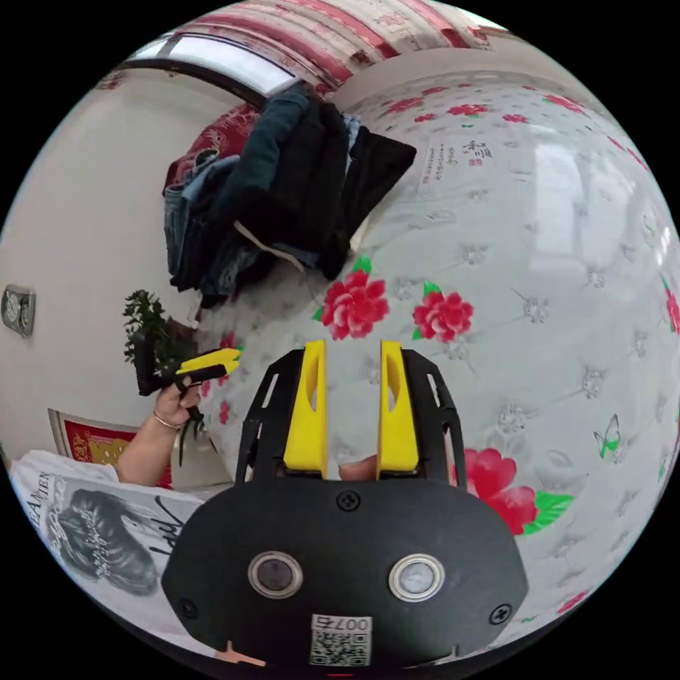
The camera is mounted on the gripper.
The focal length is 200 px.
- Say the depth of the spot at (489, 296). (in meters)
- 0.189 m.
- Estimate the camera's range to the spot at (457, 258). (in meters)
- 0.220 m.
- How far does the spot at (285, 251) lie from the point of view of this shot in meters?
- 0.330 m.
- How far does the camera sit from the spot at (498, 382) in meters?
- 0.166 m.
- Is the spot at (289, 268) more in the foreground than the spot at (475, 375)? Return a boolean.
- False
